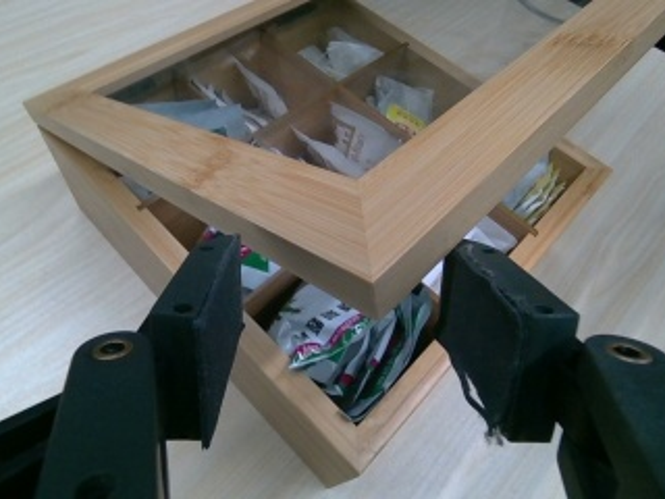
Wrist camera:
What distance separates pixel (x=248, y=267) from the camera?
about 21.5 cm
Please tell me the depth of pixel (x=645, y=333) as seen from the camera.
about 30.6 cm
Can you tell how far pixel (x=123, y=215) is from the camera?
about 20.3 cm
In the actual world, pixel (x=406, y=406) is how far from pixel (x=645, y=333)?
about 21.6 cm
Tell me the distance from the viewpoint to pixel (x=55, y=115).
about 21.2 cm
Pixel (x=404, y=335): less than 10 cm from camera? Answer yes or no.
no
